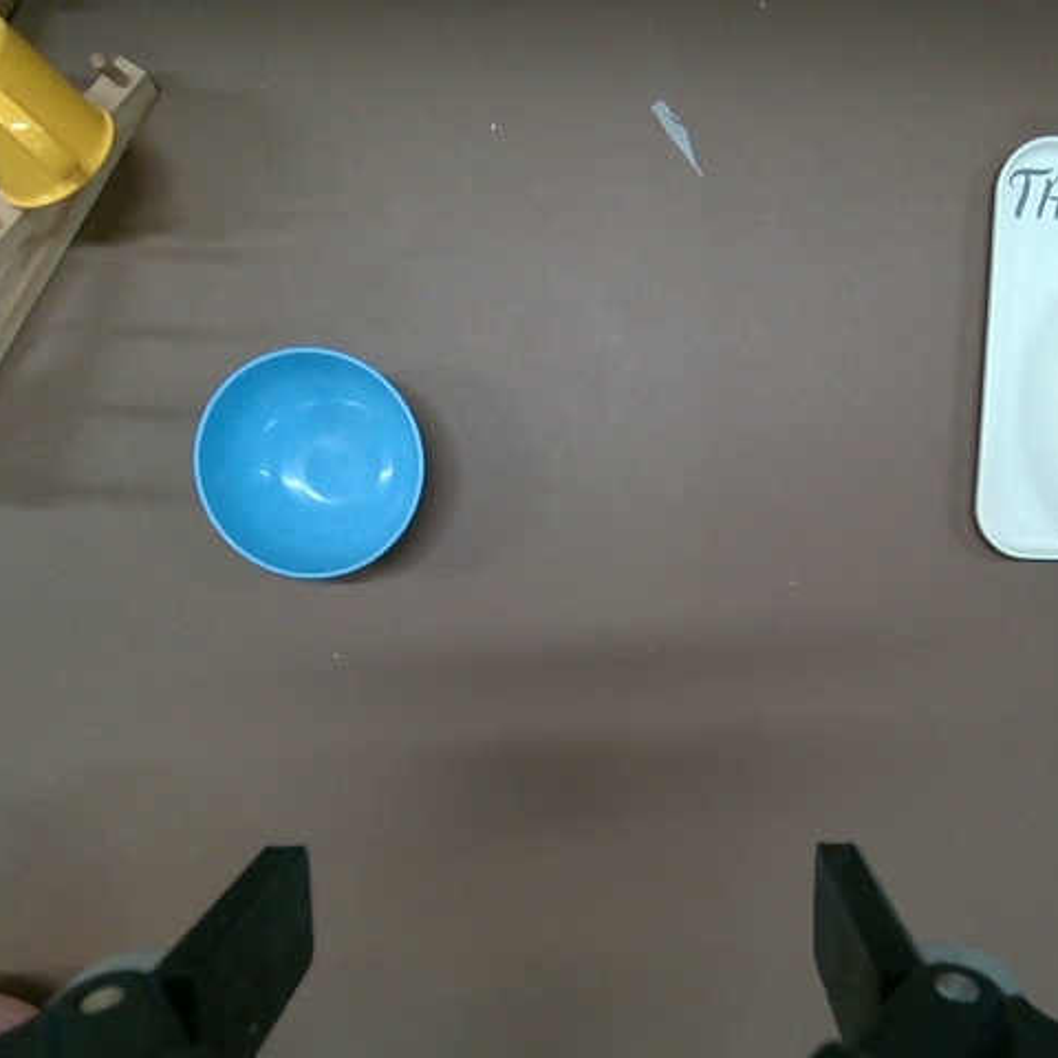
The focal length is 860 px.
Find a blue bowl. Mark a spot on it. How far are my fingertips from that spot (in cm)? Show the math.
Where the fingertips would meet: pixel (566, 861), depth ≈ 16.4 cm
Blue bowl: pixel (307, 461), depth ≈ 53.3 cm
Ahead = object depth - fingertip depth = 53.3 - 16.4 = 36.9 cm
Right of the fingertips ≈ -18.5 cm
Down from the fingertips ≈ -11.1 cm
Total distance = √(ahead² + right² + down²) = √(36.9² + (-18.5)² + (-11.1)²) = 42.7 cm
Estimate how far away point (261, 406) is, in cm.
51.0
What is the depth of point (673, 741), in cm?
56.2
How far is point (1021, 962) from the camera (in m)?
0.570
